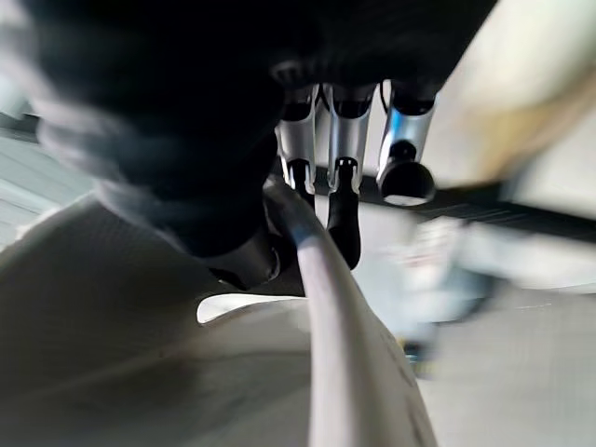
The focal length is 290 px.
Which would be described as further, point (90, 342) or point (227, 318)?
point (227, 318)

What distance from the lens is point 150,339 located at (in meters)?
0.117

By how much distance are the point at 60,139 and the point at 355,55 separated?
0.057 m

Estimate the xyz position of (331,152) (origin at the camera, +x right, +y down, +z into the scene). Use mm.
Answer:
(25, -45, 154)

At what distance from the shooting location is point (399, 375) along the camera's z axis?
0.227ft

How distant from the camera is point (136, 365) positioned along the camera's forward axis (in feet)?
0.371

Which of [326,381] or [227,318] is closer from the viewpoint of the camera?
[326,381]

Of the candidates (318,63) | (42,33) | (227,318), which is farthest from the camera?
(227,318)

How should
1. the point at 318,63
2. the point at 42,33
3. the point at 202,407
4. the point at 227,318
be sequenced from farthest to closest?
1. the point at 227,318
2. the point at 202,407
3. the point at 318,63
4. the point at 42,33

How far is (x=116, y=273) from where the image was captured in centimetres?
10.2

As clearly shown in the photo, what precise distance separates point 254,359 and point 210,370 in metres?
0.017

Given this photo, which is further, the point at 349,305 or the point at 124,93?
the point at 349,305

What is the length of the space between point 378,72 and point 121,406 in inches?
5.07

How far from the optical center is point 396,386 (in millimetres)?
67

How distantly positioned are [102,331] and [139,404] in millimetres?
30

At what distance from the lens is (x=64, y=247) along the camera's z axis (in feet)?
0.302

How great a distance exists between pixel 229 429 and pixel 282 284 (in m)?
0.053

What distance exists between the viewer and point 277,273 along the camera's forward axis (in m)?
0.093

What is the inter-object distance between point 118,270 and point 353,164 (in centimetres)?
11.7

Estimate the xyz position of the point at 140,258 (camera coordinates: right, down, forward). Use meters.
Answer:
(-0.050, 0.007, 0.102)

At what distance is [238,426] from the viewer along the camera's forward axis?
101mm

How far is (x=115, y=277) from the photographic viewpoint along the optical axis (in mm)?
103

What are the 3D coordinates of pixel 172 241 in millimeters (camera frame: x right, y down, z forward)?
(-25, 1, 67)
